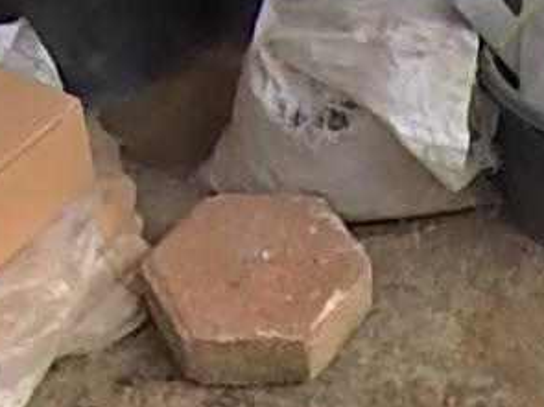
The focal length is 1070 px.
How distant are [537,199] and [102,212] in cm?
43.5

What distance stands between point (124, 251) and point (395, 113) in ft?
0.965

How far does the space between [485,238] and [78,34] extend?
48.3cm

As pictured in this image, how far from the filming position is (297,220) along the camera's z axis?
3.454ft

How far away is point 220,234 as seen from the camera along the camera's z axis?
1.038 meters

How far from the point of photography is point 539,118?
96.4 cm

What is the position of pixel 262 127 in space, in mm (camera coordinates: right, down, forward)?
(-9, -74, 1052)

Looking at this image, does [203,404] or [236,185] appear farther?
[236,185]

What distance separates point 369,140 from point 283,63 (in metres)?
0.112

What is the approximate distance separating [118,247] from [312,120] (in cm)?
22.3

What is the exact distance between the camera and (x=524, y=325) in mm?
1039

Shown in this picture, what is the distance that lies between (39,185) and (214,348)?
0.722 ft

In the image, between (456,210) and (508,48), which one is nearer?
(508,48)

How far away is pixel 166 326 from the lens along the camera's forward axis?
3.244ft

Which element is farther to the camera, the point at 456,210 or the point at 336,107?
the point at 456,210

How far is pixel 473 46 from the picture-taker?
997mm

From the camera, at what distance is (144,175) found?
46.80 inches

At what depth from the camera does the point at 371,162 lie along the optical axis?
40.17 inches

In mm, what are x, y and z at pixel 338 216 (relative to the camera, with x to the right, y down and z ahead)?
(67, 13, 1076)

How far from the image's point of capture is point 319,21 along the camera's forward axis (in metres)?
1.011

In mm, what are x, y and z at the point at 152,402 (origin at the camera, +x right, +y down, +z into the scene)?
(-109, 182, 988)
